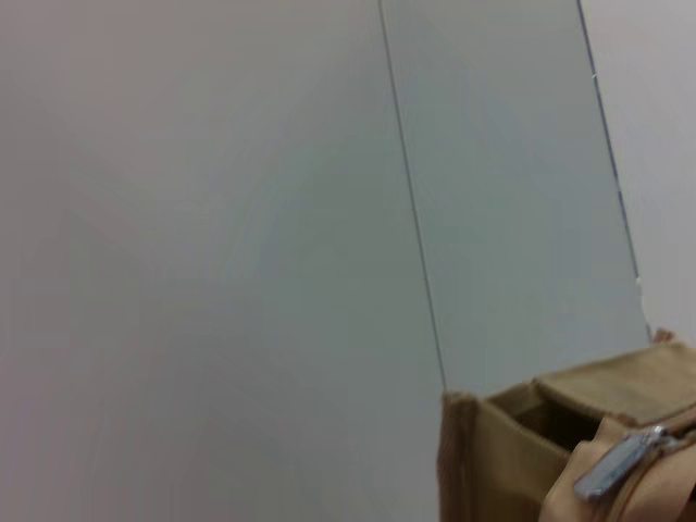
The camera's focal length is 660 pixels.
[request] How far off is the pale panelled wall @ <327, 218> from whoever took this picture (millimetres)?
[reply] 516 mm
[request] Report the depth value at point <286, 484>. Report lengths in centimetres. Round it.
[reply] 45 cm
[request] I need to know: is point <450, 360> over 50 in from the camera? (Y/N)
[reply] N
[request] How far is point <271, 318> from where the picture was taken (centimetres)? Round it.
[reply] 47 cm
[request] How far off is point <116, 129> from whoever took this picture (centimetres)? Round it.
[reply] 42 cm
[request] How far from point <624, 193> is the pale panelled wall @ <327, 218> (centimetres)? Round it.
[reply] 47 cm
